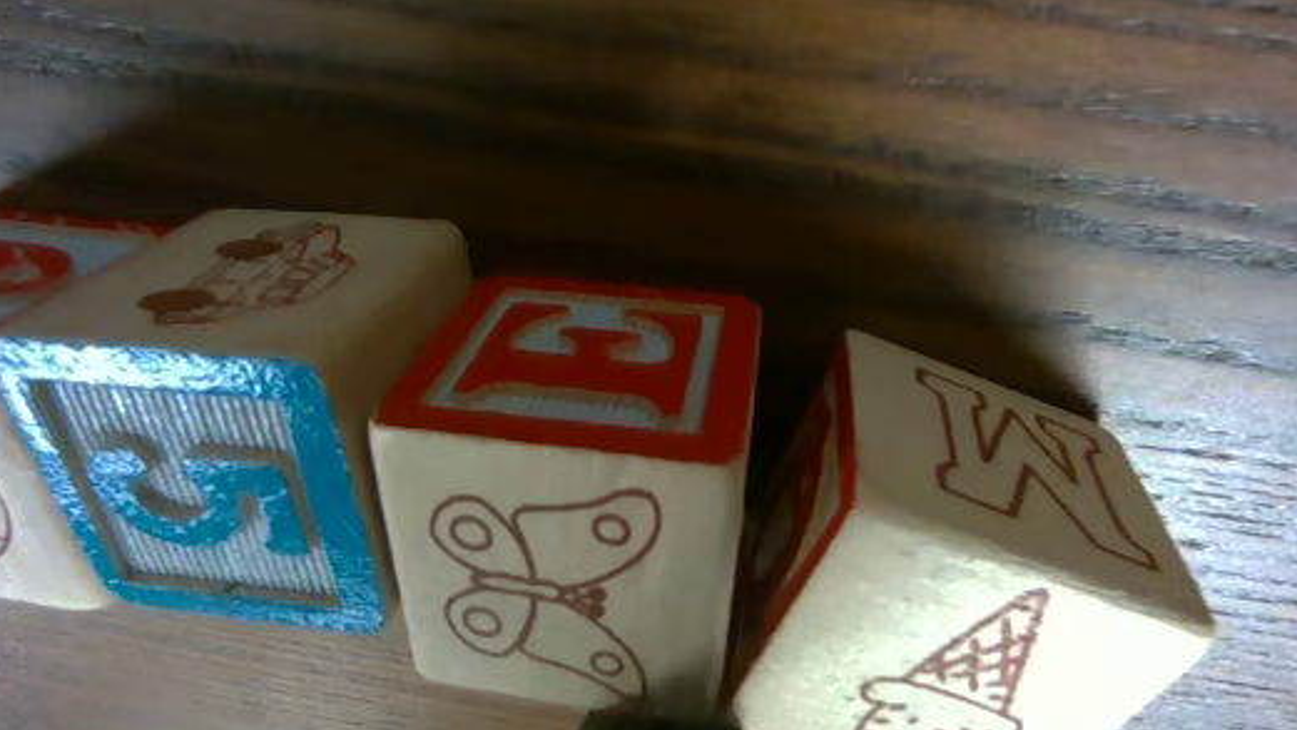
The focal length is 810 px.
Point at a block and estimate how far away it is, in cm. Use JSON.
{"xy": [192, 379], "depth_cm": 6.2}
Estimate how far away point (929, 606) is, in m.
0.065
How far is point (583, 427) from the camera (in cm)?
6.2
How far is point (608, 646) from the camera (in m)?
0.071
